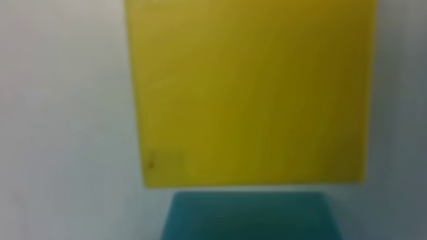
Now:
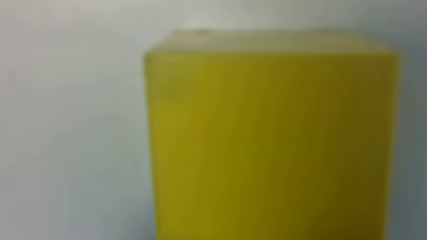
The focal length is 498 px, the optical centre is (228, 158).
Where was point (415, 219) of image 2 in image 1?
[421, 157]
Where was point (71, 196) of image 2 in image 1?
[71, 125]
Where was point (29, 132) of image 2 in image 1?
[30, 56]
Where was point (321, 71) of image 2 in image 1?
out of view
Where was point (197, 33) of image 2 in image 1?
out of view
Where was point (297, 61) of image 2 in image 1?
out of view
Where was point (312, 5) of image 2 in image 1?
out of view
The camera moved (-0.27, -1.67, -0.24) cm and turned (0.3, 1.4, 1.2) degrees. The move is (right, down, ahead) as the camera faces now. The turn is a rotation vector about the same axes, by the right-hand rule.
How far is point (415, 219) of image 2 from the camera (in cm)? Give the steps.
Match in image 1: (421, 157)
Lens distortion: small
Without the rotation = (421, 157) rotated by (-0.3, -1.4, -1.2) degrees = (407, 156)
Shift in y = 156 − 219 = -63 px
Pixels from centre = 156 − 158 = -2 px
Depth = (focal length × move down − pixels from centre × move ahead) / shift = (498 × (-1.67) − (-2) × (-0.24)) / (-63) = (-831.66 − 0.48) / (-63) = -832.14 / (-63) = 13.2 cm
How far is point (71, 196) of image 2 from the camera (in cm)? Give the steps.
Match in image 1: (71, 125)
Lens distortion: small
Without the rotation = (71, 125) rotated by (-0.3, -1.4, -1.2) degrees = (57, 131)
Shift in y = 131 − 196 = -65 px
Pixels from centre = 131 − 158 = -27 px
Depth = (focal length × move down − pixels from centre × move ahead) / shift = (498 × (-1.67) − (-27) × (-0.24)) / (-65) = (-831.66 − 6.48) / (-65) = -838.14 / (-65) = 12.9 cm
